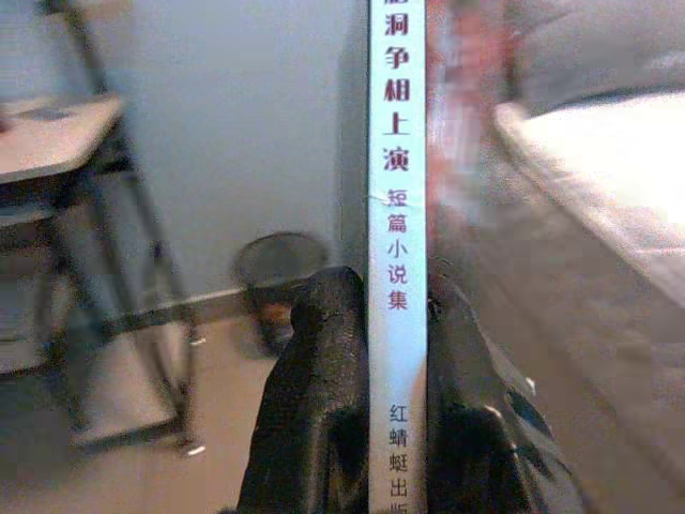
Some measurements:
Checking: how far is the point at x=397, y=63 from the point at x=663, y=312, in millimetres? Roughly is fine. Return JSON. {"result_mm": 625}
By how much does the camera's distance to the point at x=201, y=459 exceed its distance to the point at x=375, y=496, in millimetres? Roughly is fine. Return JSON. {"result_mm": 828}
Depth to the point at x=391, y=457, please. I need it in millimetres. Roughly is fine. Return JSON. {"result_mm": 66}
Which is the more distant of the point at x=397, y=63 and the point at x=607, y=193? Return JSON. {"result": "point at x=607, y=193"}
Work out how far the point at x=663, y=312 is from the camera's viewpoint. I need it in millimetres. Roughly is fine. Return JSON. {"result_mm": 547}
How far into the scene is the point at x=410, y=453, counting from the camera, in millimetres? Roughly is fine. Return JSON. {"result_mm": 66}
